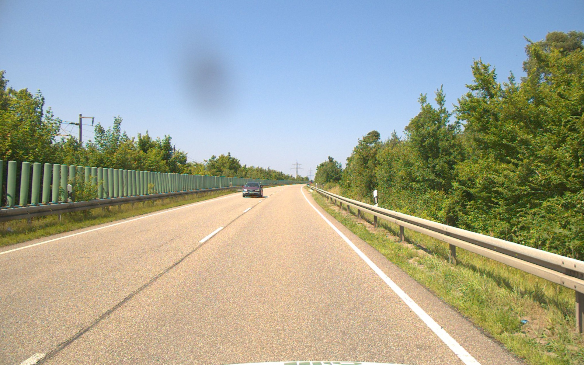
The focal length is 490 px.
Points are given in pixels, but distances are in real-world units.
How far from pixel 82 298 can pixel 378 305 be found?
378 centimetres

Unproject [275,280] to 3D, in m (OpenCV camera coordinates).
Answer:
(-0.33, 1.48, 7.57)

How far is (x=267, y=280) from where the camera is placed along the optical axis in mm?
7577

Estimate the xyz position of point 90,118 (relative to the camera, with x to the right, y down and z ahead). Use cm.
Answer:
(-2354, -663, 5592)

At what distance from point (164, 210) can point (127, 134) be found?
1250 centimetres

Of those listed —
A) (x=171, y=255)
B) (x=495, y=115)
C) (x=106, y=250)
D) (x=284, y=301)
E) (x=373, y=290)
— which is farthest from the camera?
(x=495, y=115)

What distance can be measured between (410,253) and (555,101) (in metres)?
5.50

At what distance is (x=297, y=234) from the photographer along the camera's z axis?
14200 millimetres

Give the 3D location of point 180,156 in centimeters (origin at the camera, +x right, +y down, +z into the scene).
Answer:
(-1436, -272, 6048)

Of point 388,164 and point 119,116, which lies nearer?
point 388,164

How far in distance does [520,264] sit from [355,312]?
2295 mm

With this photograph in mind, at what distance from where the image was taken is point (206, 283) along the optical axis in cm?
736

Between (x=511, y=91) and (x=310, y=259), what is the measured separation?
25.2ft

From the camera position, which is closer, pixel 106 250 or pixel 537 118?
pixel 106 250

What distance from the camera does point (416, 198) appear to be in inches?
934

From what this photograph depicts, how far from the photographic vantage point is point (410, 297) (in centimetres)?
653

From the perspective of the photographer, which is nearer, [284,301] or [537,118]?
[284,301]

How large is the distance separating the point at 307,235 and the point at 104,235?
5631 millimetres

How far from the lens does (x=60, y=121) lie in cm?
2333

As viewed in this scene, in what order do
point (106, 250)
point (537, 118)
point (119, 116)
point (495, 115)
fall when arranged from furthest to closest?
1. point (119, 116)
2. point (495, 115)
3. point (537, 118)
4. point (106, 250)

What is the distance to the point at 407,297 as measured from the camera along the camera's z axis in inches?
254

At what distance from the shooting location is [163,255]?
997 centimetres

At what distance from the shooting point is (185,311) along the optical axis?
581 centimetres
